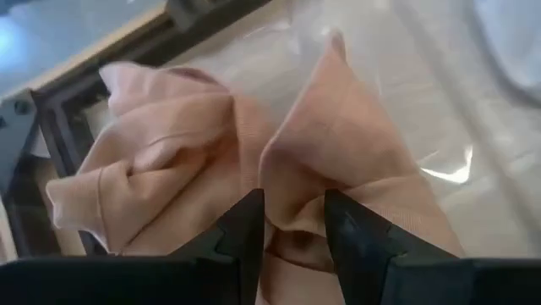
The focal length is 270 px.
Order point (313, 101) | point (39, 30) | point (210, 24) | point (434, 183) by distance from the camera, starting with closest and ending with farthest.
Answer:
point (313, 101)
point (434, 183)
point (210, 24)
point (39, 30)

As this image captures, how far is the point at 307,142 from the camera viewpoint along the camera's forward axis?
109 mm

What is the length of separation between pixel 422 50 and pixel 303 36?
2.97 inches

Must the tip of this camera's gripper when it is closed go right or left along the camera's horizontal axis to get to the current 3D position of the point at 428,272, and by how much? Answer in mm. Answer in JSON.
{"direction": "right", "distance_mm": 18}

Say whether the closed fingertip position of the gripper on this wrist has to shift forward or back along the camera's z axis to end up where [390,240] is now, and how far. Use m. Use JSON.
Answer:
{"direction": "back", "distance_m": 0.044}

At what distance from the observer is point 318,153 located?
110 millimetres

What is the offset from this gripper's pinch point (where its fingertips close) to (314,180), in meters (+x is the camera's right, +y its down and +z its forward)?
(0.008, -0.008, 0.008)

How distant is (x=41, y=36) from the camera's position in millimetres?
218

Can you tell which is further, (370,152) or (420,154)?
(420,154)

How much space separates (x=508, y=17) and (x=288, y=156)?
0.169 meters

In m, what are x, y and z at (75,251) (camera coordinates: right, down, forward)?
(-0.137, 0.066, 0.188)

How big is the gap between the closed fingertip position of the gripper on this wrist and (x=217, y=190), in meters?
0.042

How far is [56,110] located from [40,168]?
1.72 inches

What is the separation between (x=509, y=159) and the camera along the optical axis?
0.507 feet

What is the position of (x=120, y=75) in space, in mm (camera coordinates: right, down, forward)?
(-79, -41, 141)

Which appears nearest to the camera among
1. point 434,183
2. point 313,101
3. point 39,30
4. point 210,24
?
point 313,101

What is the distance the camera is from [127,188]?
0.119 metres

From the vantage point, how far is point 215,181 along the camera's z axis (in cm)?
13.2

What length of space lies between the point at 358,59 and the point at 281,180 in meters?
0.107

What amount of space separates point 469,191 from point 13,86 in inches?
13.05

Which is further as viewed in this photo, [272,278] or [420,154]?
[420,154]

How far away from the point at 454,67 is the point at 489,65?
2.0 cm

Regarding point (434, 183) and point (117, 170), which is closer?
point (117, 170)

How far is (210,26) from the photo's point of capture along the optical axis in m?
0.186

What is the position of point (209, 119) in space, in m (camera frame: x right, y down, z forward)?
(-0.029, -0.016, 0.126)

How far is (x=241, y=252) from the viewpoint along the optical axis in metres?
0.060

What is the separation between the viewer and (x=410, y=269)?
53 mm
